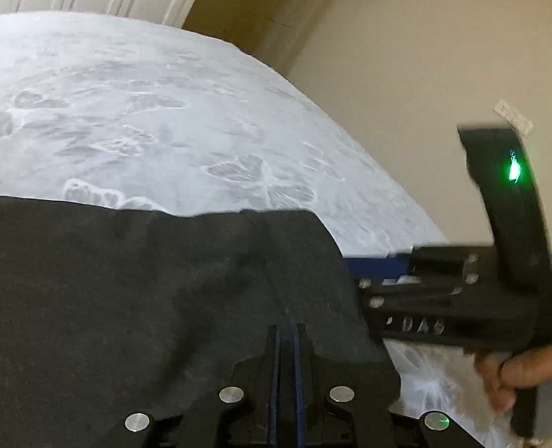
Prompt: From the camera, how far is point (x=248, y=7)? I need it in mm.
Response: Its depth is about 3308 millimetres.

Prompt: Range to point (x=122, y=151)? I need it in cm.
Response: Point (x=122, y=151) sits about 27 centimetres away.

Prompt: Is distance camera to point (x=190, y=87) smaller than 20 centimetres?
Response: nope

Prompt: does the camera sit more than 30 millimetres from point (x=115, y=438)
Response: yep

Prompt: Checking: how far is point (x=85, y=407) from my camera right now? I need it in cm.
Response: I'd say 9 centimetres.

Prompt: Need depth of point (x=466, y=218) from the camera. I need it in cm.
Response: About 140 centimetres from the camera.

